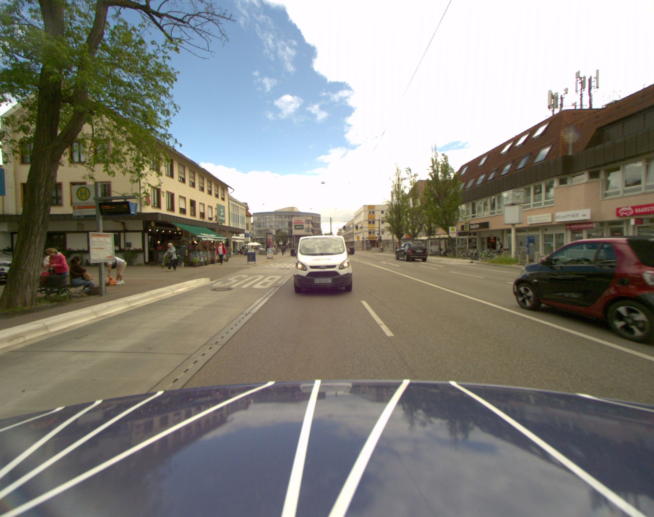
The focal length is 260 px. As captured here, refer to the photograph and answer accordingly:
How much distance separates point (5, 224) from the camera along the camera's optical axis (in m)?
17.3

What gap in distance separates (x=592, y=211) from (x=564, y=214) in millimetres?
1710

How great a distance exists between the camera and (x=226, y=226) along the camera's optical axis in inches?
1157

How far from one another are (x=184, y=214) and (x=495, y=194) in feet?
111

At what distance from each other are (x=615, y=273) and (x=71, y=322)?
9729mm

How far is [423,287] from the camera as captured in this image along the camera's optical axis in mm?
9823

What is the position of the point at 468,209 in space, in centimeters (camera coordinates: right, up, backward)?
(1929, 669, -3633)

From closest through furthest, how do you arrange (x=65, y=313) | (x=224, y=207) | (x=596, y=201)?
(x=65, y=313) → (x=596, y=201) → (x=224, y=207)

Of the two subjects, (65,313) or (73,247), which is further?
(73,247)

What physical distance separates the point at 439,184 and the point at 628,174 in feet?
46.9

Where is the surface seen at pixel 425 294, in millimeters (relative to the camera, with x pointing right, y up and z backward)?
(3193, -1142, -8669)

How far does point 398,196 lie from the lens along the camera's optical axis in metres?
49.9

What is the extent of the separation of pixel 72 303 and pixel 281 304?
19.8ft

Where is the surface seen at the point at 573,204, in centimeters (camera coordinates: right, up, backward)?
(2001, 445, -2190)

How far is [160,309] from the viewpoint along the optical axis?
6905 millimetres

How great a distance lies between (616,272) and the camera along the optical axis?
4.14 m

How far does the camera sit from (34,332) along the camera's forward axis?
15.0ft

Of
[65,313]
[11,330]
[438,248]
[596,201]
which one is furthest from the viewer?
[438,248]

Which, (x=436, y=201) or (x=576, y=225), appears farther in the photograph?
(x=436, y=201)

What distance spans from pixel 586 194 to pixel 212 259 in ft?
97.5

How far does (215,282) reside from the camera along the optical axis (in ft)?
39.6

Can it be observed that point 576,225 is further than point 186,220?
Yes

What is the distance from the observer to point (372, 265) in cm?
1965
